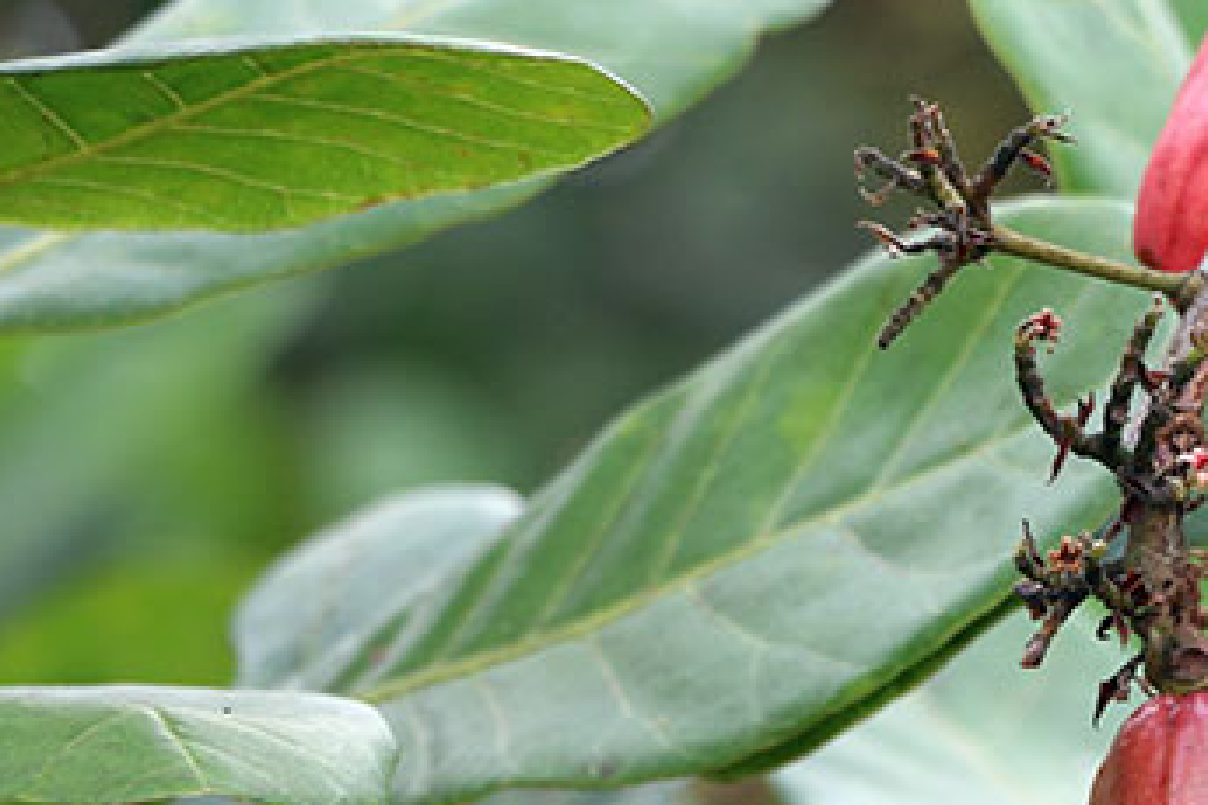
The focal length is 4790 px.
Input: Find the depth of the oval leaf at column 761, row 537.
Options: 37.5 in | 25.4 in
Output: 25.4 in
